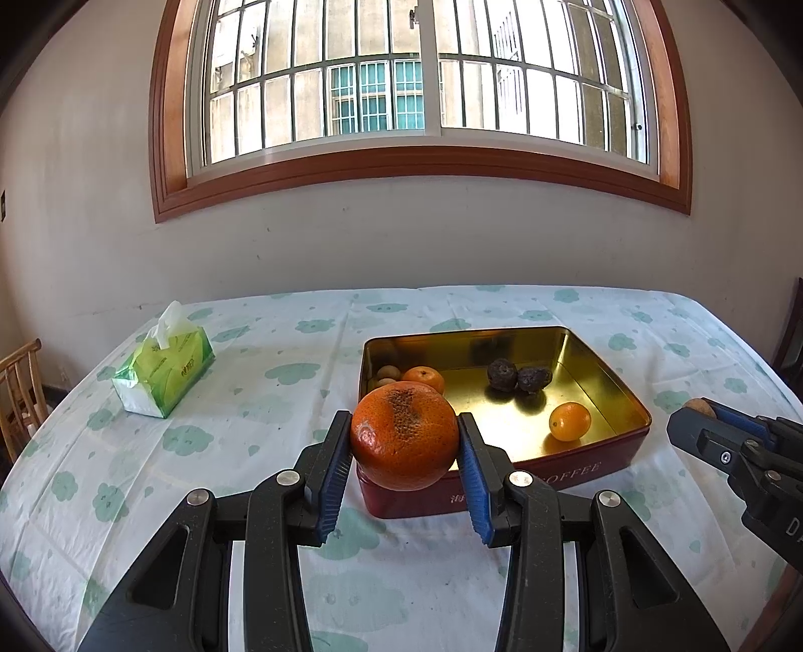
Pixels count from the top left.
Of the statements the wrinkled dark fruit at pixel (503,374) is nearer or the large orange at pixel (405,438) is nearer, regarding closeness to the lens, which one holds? the large orange is nearer
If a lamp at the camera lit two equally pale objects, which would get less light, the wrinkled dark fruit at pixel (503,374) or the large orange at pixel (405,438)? the wrinkled dark fruit
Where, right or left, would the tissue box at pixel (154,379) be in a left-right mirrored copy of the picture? right
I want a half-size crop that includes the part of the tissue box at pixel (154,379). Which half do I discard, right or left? right
